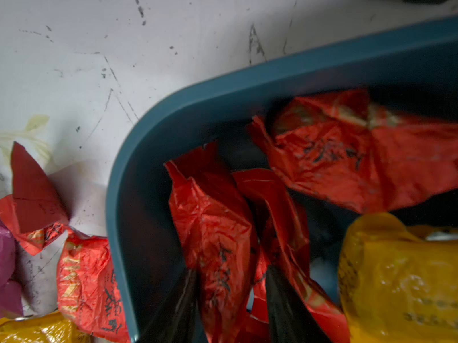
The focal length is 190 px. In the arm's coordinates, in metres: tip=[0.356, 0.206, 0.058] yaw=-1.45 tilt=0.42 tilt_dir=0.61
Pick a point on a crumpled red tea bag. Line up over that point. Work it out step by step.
Crumpled red tea bag: pixel (219, 226)
Going straight down, the gripper lands at: (231, 277)
Offset right in the picture ≈ -0.004 m
Offset up in the picture ≈ 0.027 m
Picture right, in the arm's axes = (cos(yaw), sin(yaw)) = (cos(-1.45), sin(-1.45)) = (0.121, -0.993)
Picture up, in the arm's axes = (-sin(yaw), cos(yaw)) = (0.993, 0.121)
Move = offset right * picture right + offset up * picture up = -0.004 * (0.121, -0.993) + 0.027 * (0.993, 0.121) = (0.026, 0.007) m
Target = tip + move = (0.356, 0.206) + (0.026, 0.007) = (0.382, 0.213) m
Distance to move = sqrt(0.026^2 + 0.007^2) = 0.027 m
Lined up before moving (within 0.02 m)? 0.027 >= 0.02, so no
